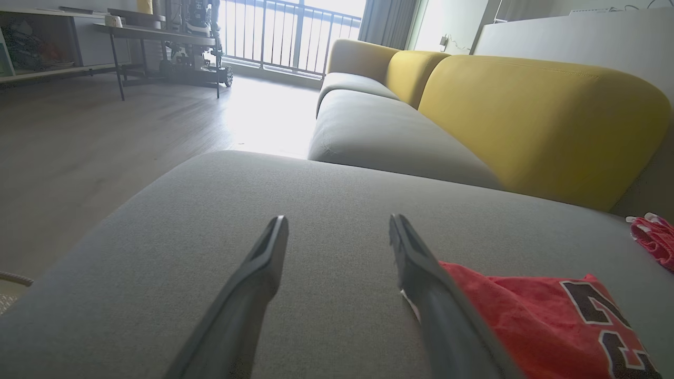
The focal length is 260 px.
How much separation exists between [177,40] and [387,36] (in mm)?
2426

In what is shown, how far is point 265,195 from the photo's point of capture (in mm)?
368

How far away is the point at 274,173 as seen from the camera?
0.432 metres

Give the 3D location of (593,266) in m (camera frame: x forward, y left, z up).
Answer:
(0.335, -0.354, -0.117)

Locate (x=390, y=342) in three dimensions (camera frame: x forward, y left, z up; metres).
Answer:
(0.215, -0.046, -0.137)

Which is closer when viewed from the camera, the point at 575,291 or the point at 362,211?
the point at 575,291

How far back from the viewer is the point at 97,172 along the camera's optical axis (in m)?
1.014

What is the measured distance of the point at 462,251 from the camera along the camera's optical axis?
0.318 meters

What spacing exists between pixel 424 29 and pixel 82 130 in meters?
2.856

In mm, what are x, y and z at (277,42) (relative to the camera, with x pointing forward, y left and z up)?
(3318, 768, 1815)

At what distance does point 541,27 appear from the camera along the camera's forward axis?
1.137m

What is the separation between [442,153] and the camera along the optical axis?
0.753 m

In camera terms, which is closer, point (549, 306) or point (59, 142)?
point (549, 306)

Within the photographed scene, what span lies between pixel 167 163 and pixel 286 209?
3.527ft

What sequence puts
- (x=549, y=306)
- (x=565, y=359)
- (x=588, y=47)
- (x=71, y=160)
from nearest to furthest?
(x=565, y=359) → (x=549, y=306) → (x=588, y=47) → (x=71, y=160)

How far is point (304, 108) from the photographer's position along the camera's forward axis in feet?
7.646

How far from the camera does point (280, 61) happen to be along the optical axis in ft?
11.191

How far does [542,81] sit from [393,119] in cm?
46.7

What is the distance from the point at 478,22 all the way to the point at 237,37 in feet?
9.503

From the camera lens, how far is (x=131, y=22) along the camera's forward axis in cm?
207.4

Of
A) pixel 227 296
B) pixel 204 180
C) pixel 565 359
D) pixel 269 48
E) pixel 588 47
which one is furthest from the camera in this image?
pixel 269 48

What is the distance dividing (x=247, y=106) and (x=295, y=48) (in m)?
1.704

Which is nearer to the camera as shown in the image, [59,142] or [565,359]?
[565,359]
